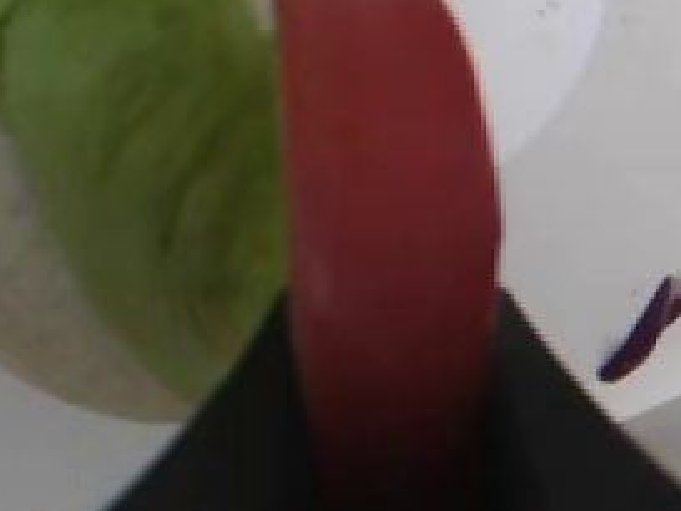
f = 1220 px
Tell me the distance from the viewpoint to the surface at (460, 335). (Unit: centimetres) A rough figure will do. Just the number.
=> 10
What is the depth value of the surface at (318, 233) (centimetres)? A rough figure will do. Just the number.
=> 10
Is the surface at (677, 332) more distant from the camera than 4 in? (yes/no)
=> yes
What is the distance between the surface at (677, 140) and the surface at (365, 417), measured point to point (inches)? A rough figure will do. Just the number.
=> 5
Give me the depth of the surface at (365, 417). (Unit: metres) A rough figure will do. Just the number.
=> 0.10
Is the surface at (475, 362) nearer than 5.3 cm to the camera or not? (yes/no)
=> no
